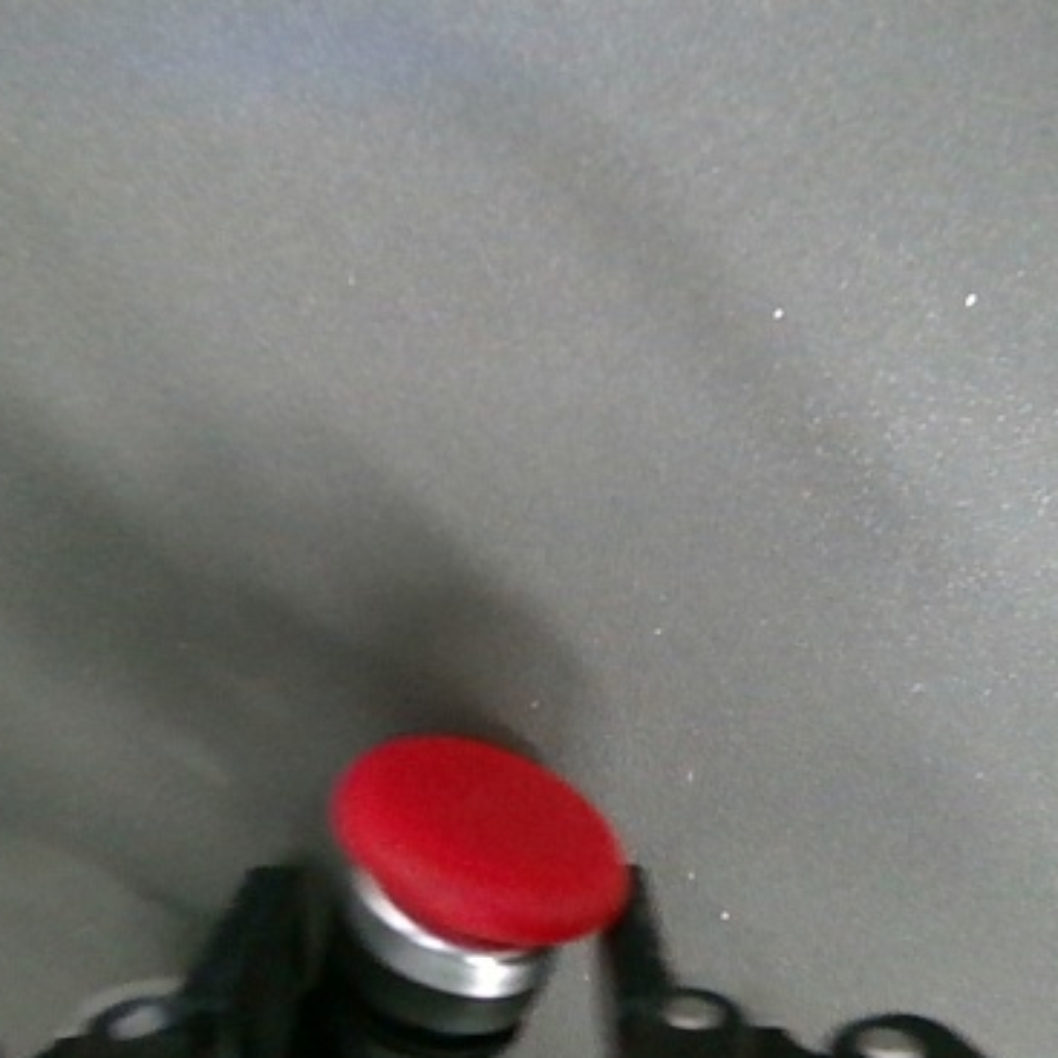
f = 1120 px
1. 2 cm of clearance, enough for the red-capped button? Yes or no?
no
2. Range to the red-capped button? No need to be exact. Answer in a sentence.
From the lens, the red-capped button is about 14 cm away.
